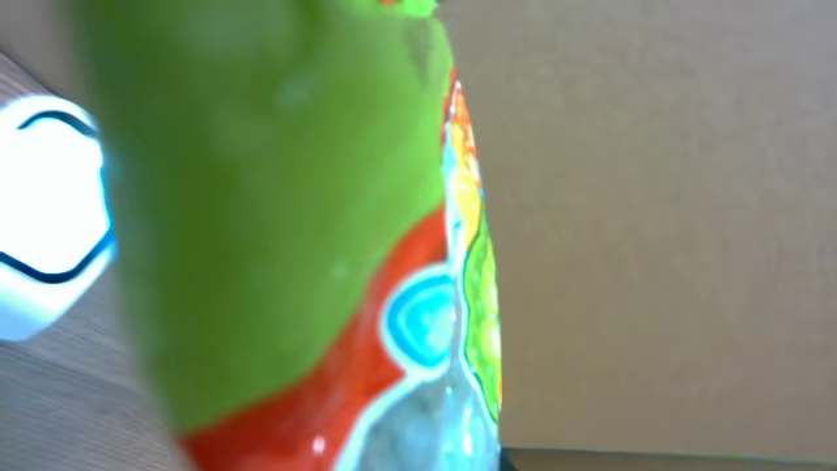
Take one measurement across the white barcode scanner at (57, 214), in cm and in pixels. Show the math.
Physical size: about 13.0 cm
Endpoints: (57, 97), (57, 318)
Apparent size = 318 - 97 = 221 px
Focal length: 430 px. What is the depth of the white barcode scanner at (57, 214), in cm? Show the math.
Depth = focal length * physical size / apparent size = 430 * 13.0 / 221 = 25.3 cm
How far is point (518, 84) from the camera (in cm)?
26.2
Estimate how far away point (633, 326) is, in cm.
42.4
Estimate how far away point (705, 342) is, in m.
0.414
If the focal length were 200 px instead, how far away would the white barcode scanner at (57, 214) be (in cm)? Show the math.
Depth = focal length * physical size / apparent size = 200 * 13.0 / 221 = 11.8 cm
